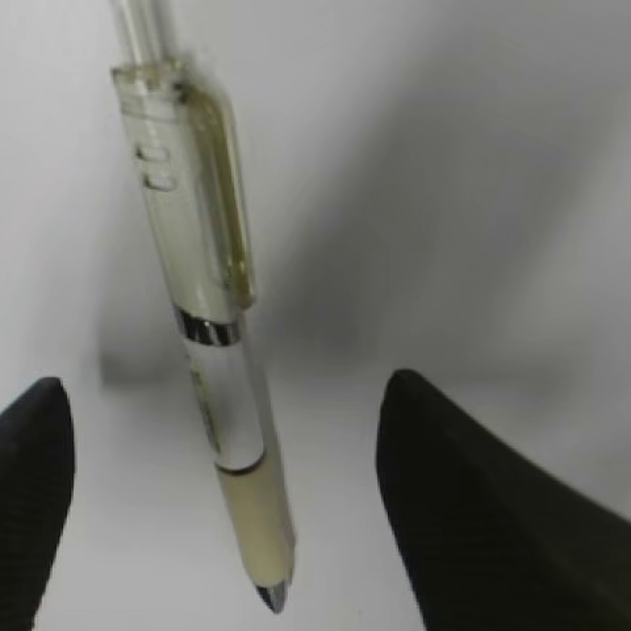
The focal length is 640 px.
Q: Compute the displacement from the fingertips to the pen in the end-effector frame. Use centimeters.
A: 0.8 cm to the left, then 5.6 cm up, then 0.3 cm forward.
